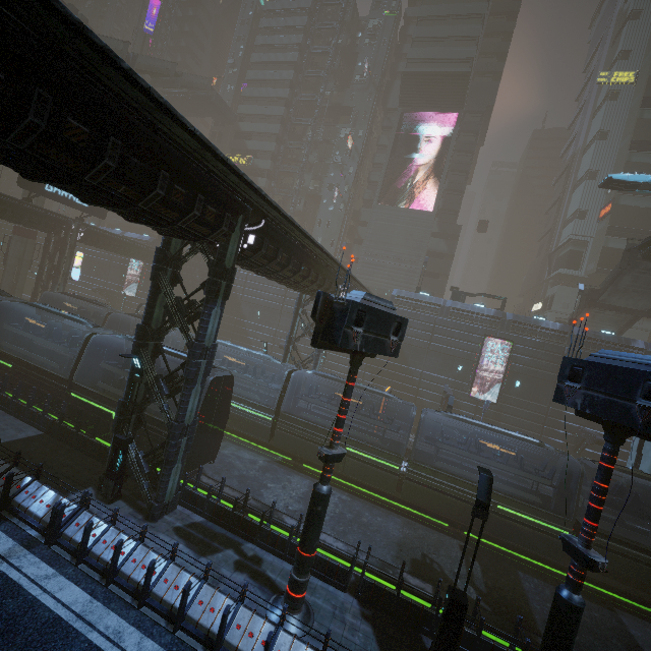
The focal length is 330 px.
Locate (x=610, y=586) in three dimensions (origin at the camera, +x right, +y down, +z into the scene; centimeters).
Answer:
(1387, 1269, 1583)

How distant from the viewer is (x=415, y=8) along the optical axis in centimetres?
5216

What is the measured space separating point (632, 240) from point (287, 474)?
34.7m

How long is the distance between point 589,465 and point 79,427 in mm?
39679

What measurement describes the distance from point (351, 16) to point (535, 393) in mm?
64027

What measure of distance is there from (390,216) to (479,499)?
4518 centimetres

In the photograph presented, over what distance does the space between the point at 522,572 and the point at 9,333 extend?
1291 inches

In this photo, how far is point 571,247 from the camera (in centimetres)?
4881

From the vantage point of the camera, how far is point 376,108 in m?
54.0

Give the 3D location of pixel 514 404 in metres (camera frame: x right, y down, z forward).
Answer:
(18.60, 7.77, 32.09)

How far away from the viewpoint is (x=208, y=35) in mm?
66625

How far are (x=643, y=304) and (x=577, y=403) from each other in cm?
3449

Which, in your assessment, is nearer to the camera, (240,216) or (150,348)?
(240,216)

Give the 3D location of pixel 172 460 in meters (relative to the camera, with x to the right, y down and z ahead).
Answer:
(-5.56, 4.89, 11.81)

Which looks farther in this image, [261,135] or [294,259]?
[261,135]

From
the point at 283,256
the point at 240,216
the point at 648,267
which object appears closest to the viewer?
the point at 240,216

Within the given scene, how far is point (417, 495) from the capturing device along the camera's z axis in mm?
18109

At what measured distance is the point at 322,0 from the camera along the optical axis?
53438 mm

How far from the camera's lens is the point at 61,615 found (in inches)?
314

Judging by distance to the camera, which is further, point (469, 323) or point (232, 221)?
point (469, 323)

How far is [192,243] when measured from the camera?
39.2 ft

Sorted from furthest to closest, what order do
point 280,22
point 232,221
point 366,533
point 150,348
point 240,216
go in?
point 280,22
point 366,533
point 150,348
point 240,216
point 232,221

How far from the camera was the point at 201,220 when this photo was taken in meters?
10.1
